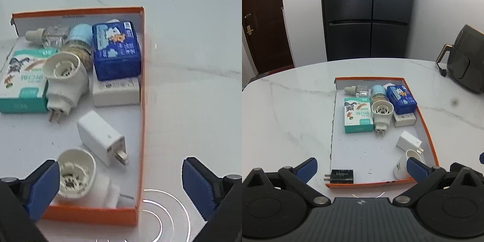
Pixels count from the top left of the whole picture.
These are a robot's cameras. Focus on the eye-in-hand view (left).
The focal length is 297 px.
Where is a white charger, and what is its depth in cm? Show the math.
Pixel: (101, 136)
Edges: (78, 119), (126, 160)
Apparent size = √((126 - 78)² + (160 - 119)²) = 63 px
Physical size ≈ 6.8 cm
Depth = focal length · physical size / apparent size = 297 · 6.8 / 63 = 32.1 cm
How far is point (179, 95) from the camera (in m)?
0.390
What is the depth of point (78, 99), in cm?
36.8
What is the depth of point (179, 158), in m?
0.323
